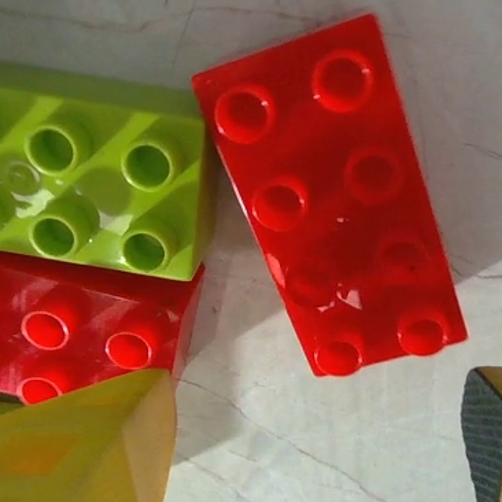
> How far should the end effector advance along its axis to be level with the red brick seen at (325,195)? Use millimeters.
~14 millimeters
> What's the planar correction from the current tool axis to the red brick seen at (325,195)? Use millimeters.
right 1 millimeter and up 32 millimeters
> Side offset from my fingertips to the lime brick seen at (45,168)? Use millimeters.
left 45 millimeters
> Project the fingertip-to-lime brick seen at (45,168) vector onto the approach axis: how long is it? Use millimeters.
~13 millimeters
> In the wrist image, what vertical offset does the lime brick seen at (45,168) have from the end effector's pointing axis? Use millimeters.
up 37 millimeters
